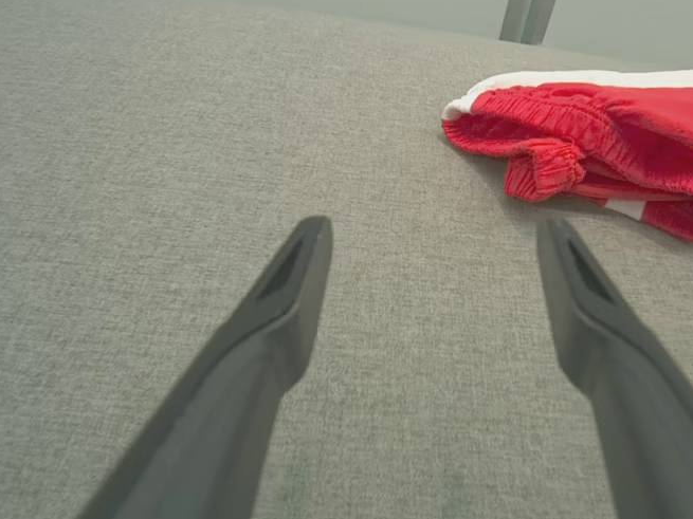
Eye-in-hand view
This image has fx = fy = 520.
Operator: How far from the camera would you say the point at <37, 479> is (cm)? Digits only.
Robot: 16.4
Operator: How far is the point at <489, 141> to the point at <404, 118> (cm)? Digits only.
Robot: 5.5
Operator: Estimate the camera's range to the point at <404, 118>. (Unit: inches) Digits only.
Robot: 11.1
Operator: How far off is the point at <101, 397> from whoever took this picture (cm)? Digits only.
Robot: 17.9
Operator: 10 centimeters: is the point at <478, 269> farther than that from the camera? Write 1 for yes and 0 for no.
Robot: 1
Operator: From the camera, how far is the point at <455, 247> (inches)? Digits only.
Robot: 8.7
